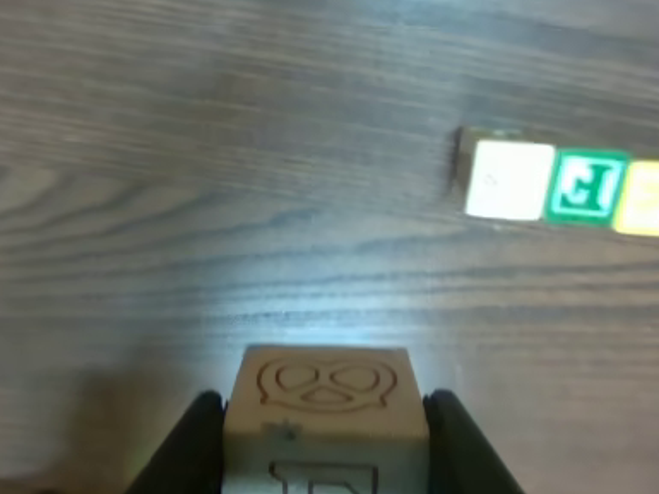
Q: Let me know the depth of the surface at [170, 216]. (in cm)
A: Around 25.1 cm.
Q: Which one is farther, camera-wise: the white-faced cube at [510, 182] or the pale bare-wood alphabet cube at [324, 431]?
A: It would be the white-faced cube.
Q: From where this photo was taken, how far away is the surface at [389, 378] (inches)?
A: Around 3.8 in.
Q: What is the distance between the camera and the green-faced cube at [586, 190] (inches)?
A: Around 8.6 in.
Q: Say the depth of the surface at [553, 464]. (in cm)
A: 31.0 cm from the camera.
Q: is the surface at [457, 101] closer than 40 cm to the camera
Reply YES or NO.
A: YES
